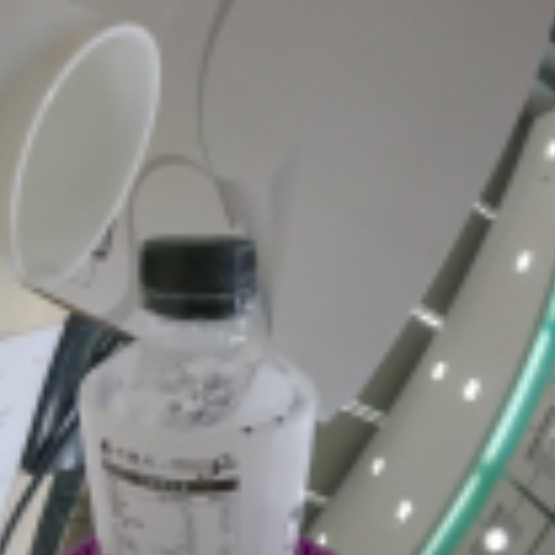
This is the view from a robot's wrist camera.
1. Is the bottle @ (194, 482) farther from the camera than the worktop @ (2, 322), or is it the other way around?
the worktop
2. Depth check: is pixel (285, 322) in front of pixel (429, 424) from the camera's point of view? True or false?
true
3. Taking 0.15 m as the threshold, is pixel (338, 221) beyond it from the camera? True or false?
true
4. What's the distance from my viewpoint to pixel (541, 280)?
about 3.49 m
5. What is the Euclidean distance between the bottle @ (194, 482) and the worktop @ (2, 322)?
about 0.25 m
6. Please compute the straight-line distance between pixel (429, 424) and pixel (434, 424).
about 0.09 m
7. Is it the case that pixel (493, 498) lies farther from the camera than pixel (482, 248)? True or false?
false
